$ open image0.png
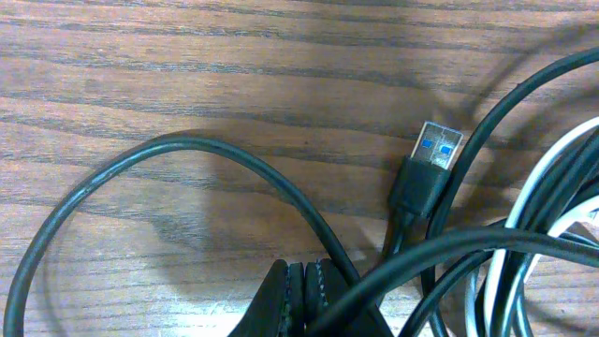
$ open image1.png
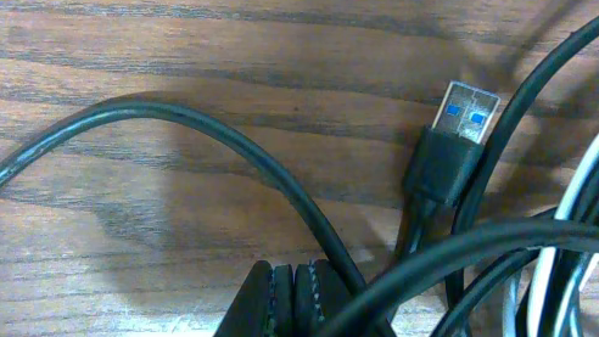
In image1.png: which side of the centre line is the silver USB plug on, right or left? right
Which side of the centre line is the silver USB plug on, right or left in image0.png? right
